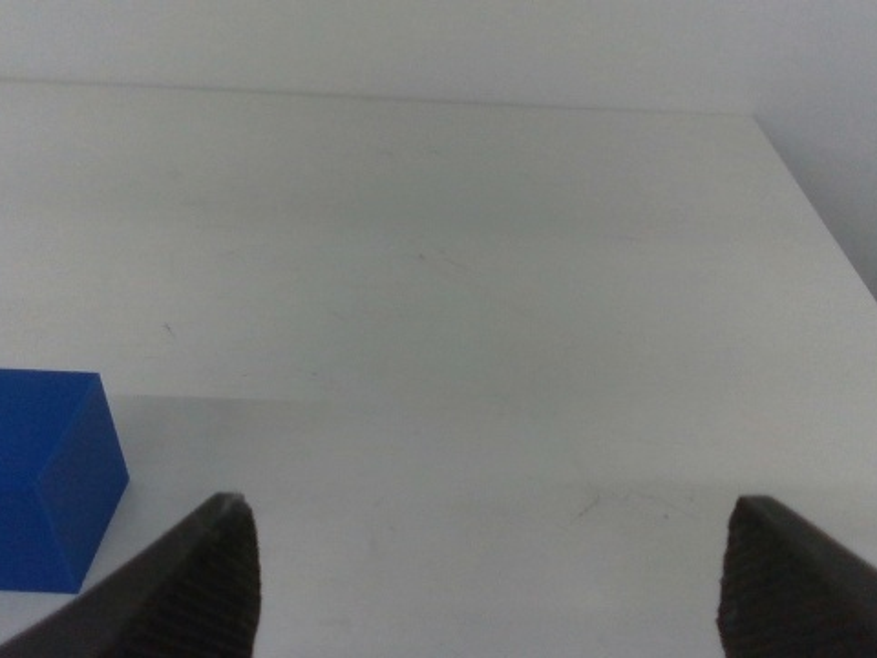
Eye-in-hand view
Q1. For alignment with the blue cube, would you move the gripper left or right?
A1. Left.

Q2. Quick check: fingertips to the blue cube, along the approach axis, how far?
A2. 108 mm.

